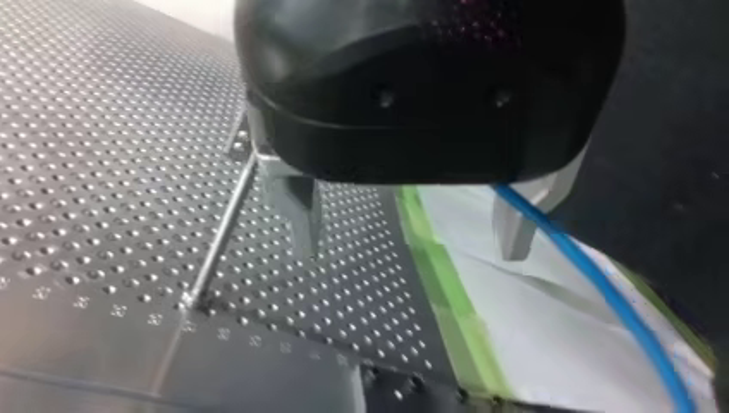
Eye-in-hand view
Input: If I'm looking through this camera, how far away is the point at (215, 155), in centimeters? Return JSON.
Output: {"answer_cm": 50.6}
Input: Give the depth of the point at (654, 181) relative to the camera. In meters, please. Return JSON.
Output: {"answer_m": 0.796}
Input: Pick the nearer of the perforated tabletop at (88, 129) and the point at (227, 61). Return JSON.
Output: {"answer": "perforated tabletop at (88, 129)"}
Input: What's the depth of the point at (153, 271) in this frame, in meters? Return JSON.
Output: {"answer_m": 0.336}
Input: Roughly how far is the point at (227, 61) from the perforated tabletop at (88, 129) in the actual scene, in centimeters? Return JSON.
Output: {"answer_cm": 36.6}
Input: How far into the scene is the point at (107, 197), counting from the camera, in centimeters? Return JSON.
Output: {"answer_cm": 37.7}
